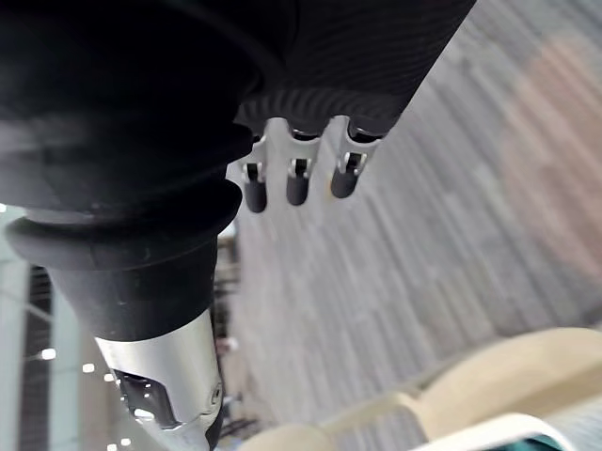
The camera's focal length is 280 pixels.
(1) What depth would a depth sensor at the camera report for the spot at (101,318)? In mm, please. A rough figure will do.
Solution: 65 mm.
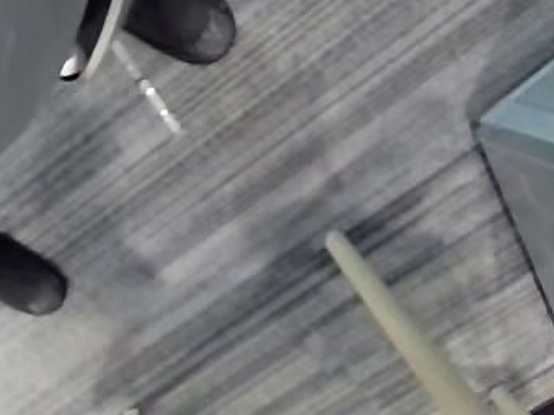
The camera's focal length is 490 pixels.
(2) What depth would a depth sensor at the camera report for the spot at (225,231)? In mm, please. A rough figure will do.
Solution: 678 mm.
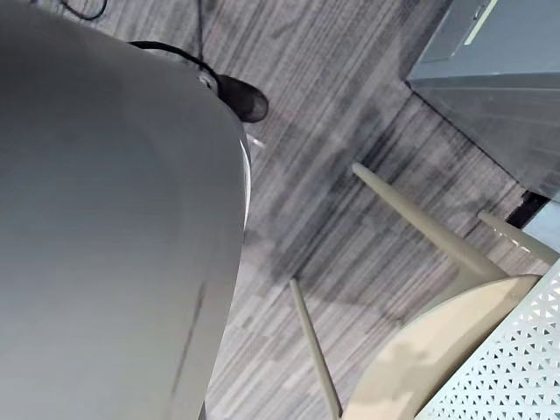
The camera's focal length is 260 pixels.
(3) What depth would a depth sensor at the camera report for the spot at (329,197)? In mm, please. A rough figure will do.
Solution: 730 mm.
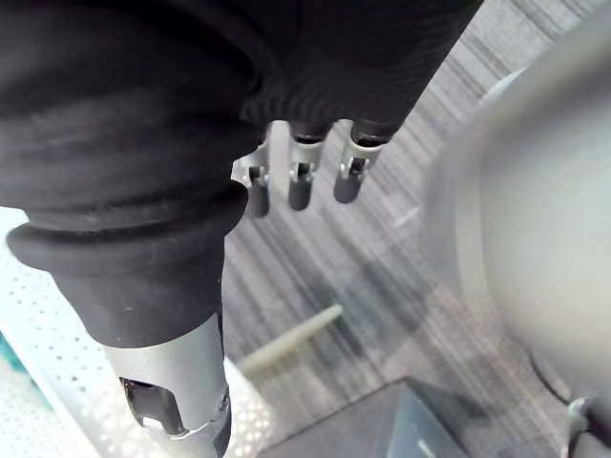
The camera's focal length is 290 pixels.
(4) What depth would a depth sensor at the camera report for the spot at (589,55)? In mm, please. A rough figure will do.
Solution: 121 mm.
